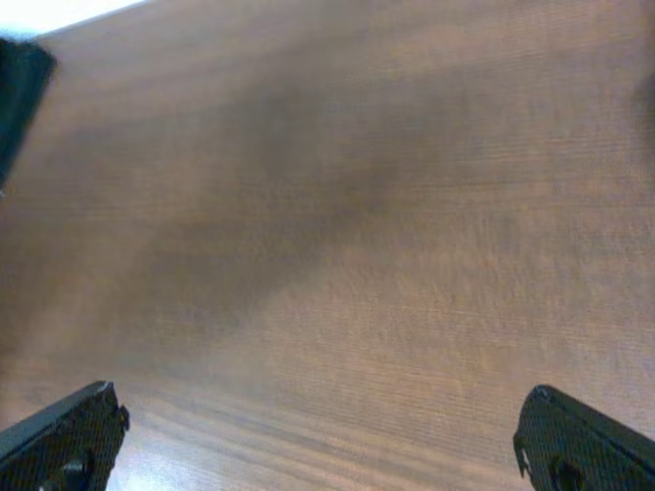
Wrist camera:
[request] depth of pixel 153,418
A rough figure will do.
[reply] ~33 centimetres
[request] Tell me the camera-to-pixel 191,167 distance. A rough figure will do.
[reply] ~38 centimetres
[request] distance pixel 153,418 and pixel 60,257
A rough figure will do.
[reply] ~20 centimetres
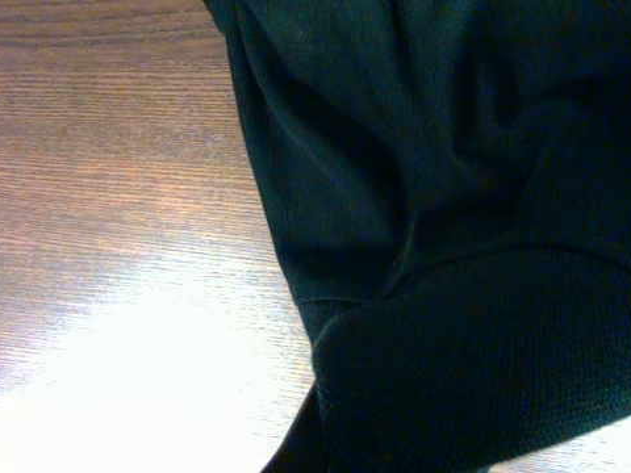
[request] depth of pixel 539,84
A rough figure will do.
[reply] ~16 centimetres
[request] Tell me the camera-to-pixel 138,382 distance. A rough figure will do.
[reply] ~26 centimetres
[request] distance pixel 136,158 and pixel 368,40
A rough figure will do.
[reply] ~14 centimetres
